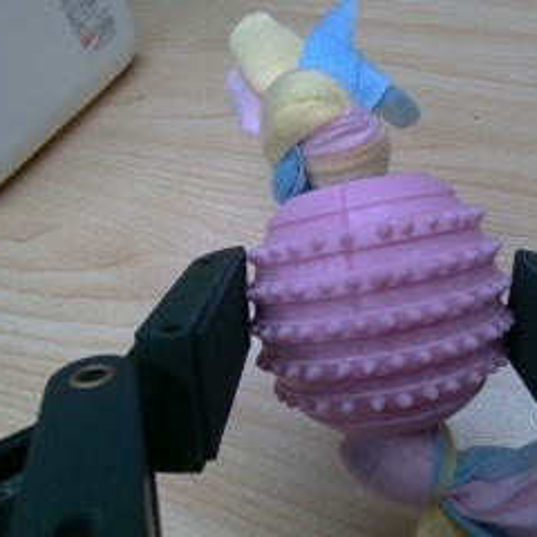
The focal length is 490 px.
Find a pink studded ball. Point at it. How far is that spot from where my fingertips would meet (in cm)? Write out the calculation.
Where the fingertips would meet: pixel (377, 296), depth ~ 11.2 cm
Pink studded ball: pixel (381, 285), depth ~ 8.1 cm
Forward = object depth - fingertip depth = 8.1 - 11.2 = -3.1 cm
Right of the fingertips ~ -0.2 cm
Down from the fingertips ~ -0.4 cm
Distance = sqrt(forward**2 + right**2 + down**2) = sqrt((-3.1)**2 + (-0.2)**2 + (-0.4)**2) = 3.1 cm
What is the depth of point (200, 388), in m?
0.07
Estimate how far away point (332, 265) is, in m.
0.08
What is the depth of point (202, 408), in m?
0.07
